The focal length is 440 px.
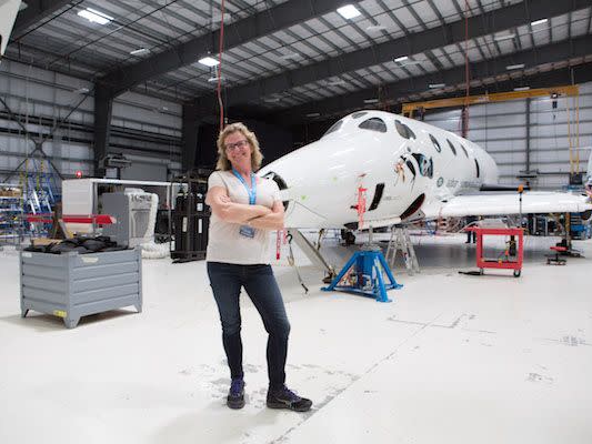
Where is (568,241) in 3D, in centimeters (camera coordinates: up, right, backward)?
(-51, 716, -1167)

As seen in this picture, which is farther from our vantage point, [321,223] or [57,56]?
[57,56]

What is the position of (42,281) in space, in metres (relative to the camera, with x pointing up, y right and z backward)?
(-0.67, -2.85, -5.00)

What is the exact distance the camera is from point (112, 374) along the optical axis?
133 inches

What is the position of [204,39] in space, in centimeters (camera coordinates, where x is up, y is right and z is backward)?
(767, -383, -1865)

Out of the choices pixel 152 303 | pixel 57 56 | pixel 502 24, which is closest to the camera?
pixel 152 303

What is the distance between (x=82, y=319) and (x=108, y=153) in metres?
22.5

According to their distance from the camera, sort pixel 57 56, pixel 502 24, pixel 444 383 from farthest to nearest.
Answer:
pixel 57 56 > pixel 502 24 > pixel 444 383

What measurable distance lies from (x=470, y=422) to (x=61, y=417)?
245 centimetres

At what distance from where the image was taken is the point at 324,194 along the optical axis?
5.91m

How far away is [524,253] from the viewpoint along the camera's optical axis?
41.4 feet

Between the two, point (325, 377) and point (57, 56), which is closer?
point (325, 377)

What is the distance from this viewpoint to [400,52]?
19.8 meters

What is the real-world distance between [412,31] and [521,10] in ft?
14.3

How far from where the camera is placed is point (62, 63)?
22296 millimetres

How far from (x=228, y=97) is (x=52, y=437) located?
26051 mm

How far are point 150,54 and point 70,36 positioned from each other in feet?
11.1

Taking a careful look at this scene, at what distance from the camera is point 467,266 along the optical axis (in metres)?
9.69

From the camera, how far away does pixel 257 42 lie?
20253 millimetres

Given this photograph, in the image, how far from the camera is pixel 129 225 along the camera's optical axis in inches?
488

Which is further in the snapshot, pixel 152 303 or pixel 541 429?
pixel 152 303

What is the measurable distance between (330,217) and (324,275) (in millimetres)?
1764

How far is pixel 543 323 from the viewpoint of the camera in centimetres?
486
